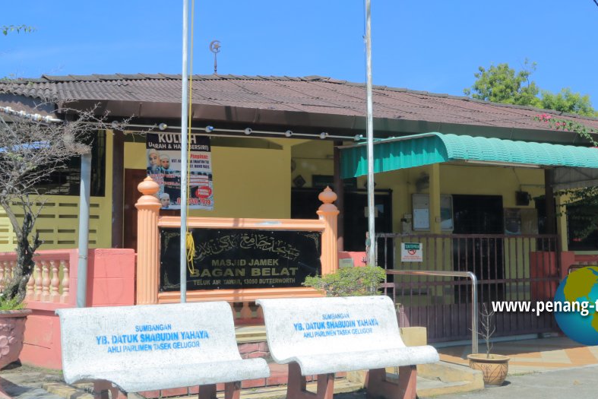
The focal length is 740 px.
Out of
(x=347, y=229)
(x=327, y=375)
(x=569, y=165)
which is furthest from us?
(x=347, y=229)

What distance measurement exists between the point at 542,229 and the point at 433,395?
9.29m

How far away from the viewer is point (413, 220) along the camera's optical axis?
554 inches

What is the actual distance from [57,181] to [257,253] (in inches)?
140

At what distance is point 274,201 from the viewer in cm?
1198

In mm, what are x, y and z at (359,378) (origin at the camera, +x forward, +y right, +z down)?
(7817, 638, 1881)

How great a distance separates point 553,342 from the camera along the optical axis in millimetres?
11512

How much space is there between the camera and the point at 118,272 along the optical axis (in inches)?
325

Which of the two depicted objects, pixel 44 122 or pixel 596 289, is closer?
pixel 44 122

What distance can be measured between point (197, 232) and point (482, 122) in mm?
4889

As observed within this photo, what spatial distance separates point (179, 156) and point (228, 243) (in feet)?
5.57

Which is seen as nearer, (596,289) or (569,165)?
(569,165)

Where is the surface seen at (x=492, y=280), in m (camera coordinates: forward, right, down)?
(11.17, 2.91, 1.21)

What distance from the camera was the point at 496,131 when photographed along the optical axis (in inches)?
425

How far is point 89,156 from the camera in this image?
28.0 feet

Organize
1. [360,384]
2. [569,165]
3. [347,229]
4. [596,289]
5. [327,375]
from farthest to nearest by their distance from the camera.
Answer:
[347,229]
[596,289]
[569,165]
[360,384]
[327,375]

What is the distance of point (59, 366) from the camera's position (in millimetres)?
8627

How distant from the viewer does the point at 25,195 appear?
27.9ft

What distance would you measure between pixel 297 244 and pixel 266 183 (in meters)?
2.51

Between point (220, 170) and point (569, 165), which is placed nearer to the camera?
point (569, 165)

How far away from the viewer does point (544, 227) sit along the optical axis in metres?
15.5

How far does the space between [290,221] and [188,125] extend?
6.09 feet

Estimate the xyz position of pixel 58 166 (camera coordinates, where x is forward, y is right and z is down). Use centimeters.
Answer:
(1031, -331, -45)
